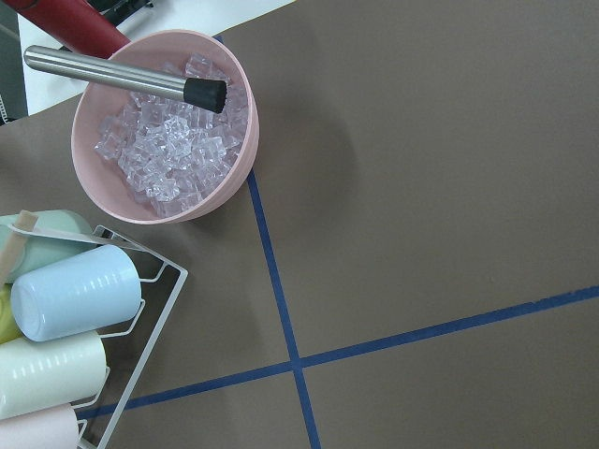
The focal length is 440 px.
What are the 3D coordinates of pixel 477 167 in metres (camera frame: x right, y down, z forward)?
(0.175, -0.058, 0.429)

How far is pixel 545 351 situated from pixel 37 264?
456mm

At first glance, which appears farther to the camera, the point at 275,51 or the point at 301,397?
the point at 275,51

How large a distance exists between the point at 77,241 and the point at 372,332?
0.978 ft

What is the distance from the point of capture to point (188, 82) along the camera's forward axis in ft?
1.381

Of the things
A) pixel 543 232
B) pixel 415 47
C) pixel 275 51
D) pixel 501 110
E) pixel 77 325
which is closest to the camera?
pixel 77 325

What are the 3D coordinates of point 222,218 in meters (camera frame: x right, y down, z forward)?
(-0.088, -0.010, 0.494)

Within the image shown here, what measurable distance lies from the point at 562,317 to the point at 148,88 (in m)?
0.445

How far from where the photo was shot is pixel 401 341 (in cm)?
42.4

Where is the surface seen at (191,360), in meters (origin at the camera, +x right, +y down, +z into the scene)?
(-0.119, 0.147, 0.478)

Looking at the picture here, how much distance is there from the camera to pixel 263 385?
0.453m

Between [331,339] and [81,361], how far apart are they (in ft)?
0.767

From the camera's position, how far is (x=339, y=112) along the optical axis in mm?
475

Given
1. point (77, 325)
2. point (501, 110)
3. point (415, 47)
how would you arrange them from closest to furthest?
point (77, 325)
point (501, 110)
point (415, 47)

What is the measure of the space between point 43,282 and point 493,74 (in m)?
0.459

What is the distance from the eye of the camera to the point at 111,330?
19.80 inches

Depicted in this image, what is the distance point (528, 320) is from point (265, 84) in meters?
0.369

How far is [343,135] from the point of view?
1.543ft

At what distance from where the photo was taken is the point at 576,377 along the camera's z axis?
14.97 inches

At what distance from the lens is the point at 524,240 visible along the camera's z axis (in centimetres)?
40.8

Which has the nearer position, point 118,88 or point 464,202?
point 464,202

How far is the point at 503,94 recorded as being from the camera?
43.2 centimetres

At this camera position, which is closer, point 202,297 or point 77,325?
point 77,325
